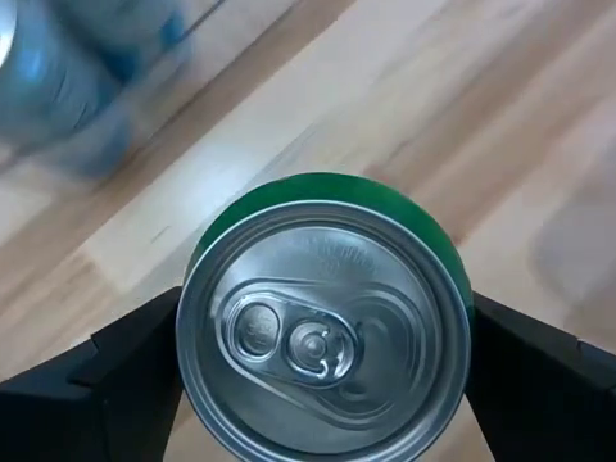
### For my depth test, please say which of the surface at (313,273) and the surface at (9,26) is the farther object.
The surface at (9,26)

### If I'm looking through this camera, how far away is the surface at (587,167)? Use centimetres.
31 centimeters

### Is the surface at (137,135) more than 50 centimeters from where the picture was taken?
No

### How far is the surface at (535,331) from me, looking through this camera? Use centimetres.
8 centimeters

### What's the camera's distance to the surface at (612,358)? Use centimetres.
7 centimeters

